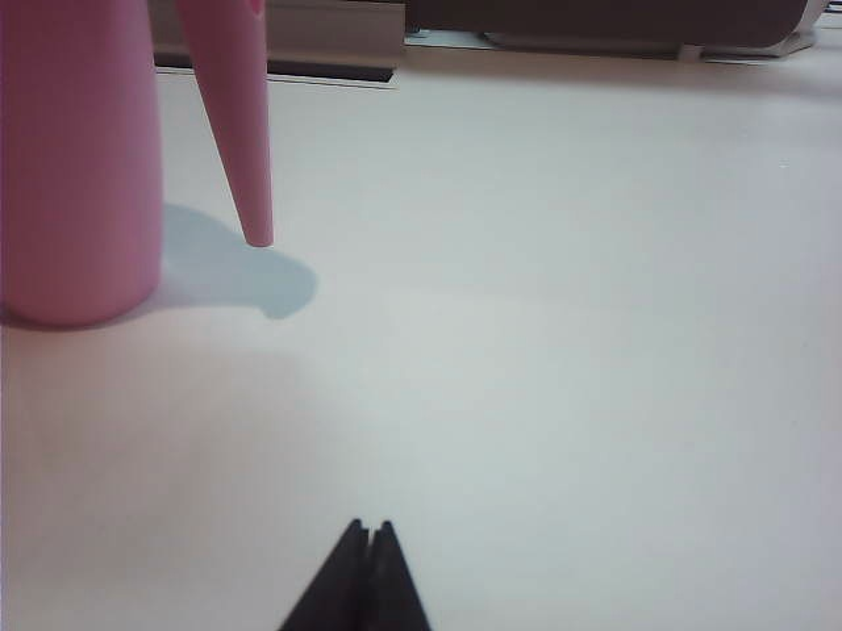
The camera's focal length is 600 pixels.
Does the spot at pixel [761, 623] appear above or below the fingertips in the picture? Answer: Below.
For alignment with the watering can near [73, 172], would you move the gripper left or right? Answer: Left.
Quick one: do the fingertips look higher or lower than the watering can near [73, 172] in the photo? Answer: Lower.
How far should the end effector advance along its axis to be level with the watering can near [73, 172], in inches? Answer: 7.4 inches.
